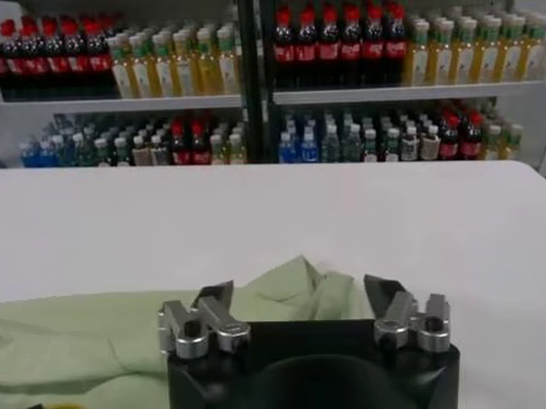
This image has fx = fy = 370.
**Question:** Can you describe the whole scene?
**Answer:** A black gripper with metal fittings is at the bottom of the view, above a white table with a rumpled, light green cloth on it. Behind the table, shelves hold rows of bottles, including dark ones with red caps and yellowish ones with pale caps.

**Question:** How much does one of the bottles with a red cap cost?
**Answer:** I can't tell the cost, since no readable price is visible in the photo.

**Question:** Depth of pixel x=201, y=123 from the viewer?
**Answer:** roughly 1.37 meters

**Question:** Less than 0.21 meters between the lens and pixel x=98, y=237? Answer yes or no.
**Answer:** no

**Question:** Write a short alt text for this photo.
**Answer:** A gripper reaches over a white table with pale green fabric on it, in front of shelves of bottled drinks.

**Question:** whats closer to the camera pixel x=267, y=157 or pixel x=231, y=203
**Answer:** pixel x=231, y=203

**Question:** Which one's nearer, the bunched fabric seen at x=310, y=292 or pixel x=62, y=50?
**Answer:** the bunched fabric seen at x=310, y=292

